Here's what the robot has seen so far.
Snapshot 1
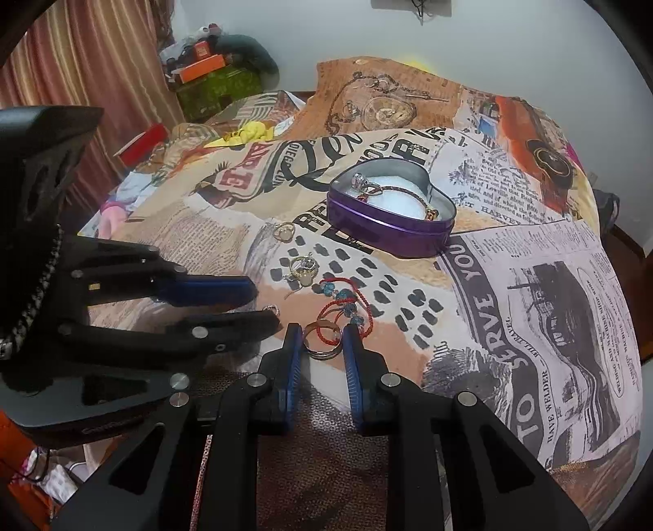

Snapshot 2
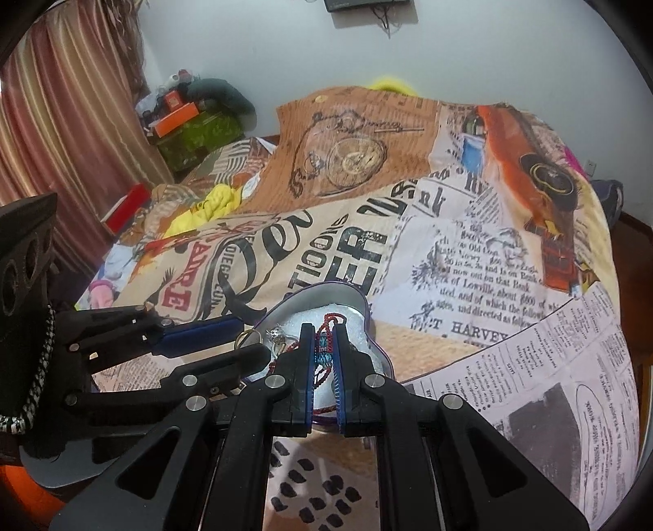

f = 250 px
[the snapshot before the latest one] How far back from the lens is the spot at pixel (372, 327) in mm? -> 136
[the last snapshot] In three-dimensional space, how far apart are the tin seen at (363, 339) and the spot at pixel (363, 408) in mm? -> 94
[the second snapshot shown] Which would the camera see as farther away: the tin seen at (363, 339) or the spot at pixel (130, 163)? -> spot at pixel (130, 163)
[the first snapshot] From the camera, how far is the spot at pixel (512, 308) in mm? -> 139
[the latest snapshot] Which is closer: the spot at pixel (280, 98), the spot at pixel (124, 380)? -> spot at pixel (124, 380)
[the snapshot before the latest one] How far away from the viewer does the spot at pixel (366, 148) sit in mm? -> 275
